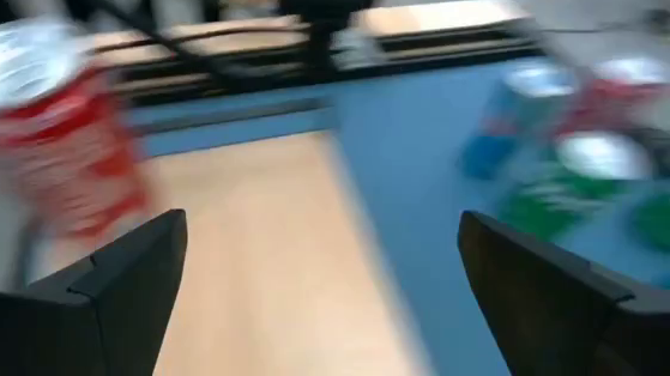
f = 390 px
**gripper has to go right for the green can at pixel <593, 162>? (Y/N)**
Y

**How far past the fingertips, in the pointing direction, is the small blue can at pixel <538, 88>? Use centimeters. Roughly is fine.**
28 cm

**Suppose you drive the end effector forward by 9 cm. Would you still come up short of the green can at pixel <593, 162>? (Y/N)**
Y

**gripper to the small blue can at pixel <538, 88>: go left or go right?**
right

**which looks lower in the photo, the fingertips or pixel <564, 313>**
pixel <564, 313>

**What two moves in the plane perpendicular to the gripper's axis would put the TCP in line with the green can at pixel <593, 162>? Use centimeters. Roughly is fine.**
25 cm right and 6 cm down

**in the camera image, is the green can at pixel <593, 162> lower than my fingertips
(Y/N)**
N

